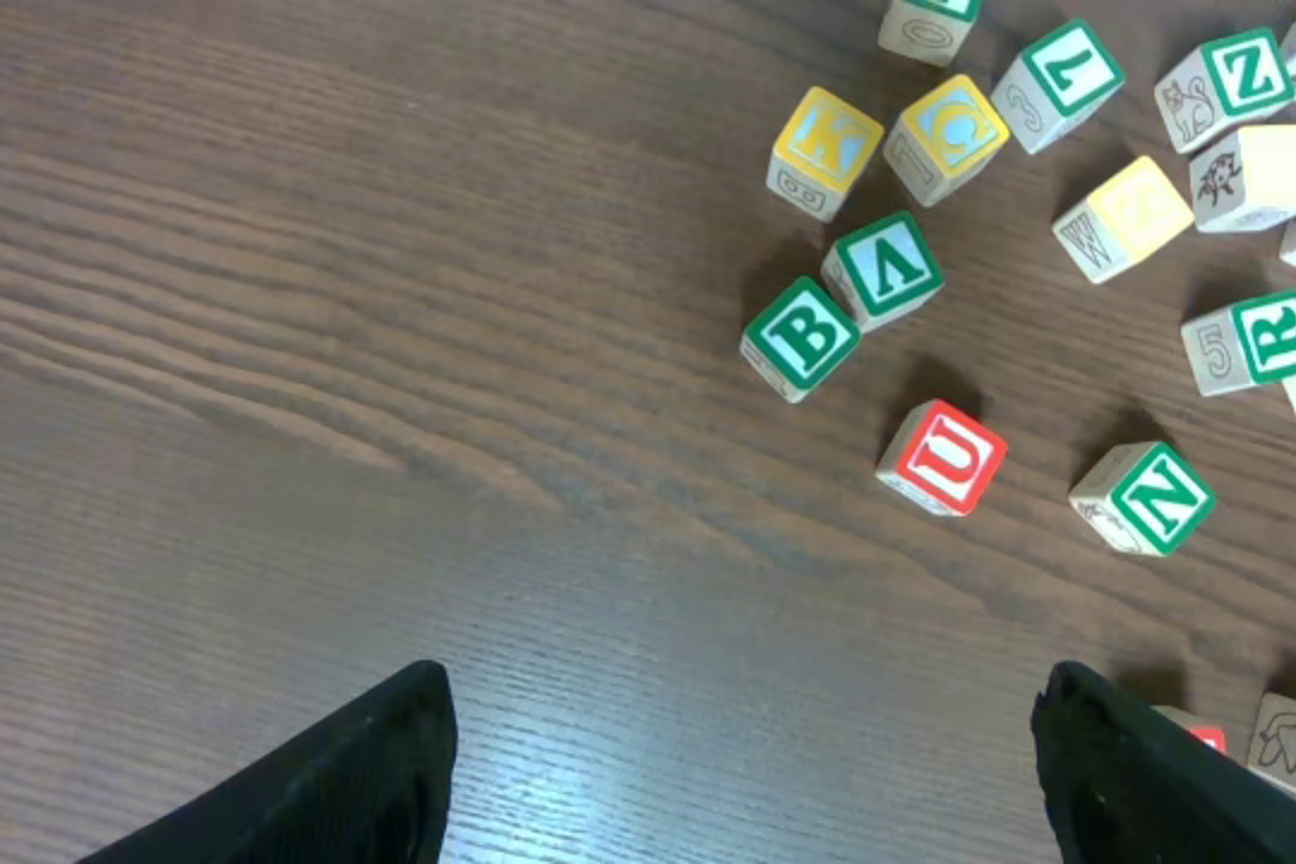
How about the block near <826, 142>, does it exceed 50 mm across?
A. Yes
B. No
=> B.
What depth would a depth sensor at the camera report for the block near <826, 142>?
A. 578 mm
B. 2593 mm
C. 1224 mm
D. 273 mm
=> D.
